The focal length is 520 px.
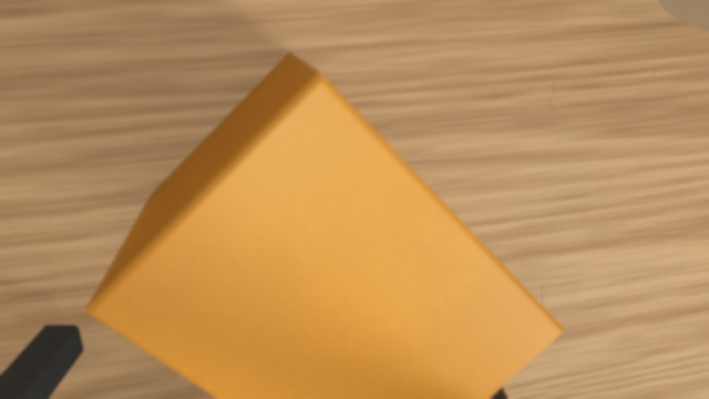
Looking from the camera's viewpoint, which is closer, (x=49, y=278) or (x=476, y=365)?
(x=476, y=365)

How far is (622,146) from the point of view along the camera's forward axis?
0.423 ft

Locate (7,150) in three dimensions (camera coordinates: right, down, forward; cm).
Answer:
(-6.8, -1.0, 10.2)

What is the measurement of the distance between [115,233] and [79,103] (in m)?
0.028

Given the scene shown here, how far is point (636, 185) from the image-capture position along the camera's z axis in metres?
0.133

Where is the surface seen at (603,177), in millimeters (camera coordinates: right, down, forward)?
(62, -5, 131)

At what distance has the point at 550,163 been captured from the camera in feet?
0.415

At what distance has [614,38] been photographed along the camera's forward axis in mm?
119

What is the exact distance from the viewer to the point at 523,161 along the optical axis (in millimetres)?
125

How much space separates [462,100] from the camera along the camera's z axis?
11.7 centimetres

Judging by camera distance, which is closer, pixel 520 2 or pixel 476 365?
pixel 476 365

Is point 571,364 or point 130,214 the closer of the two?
point 130,214

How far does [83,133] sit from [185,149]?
0.020 meters

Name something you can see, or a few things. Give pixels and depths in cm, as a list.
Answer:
- block (315, 265): 6.8 cm

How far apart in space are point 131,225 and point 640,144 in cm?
12.2

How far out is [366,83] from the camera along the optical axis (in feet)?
0.367

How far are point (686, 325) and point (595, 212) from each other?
52mm

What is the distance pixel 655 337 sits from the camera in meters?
0.151
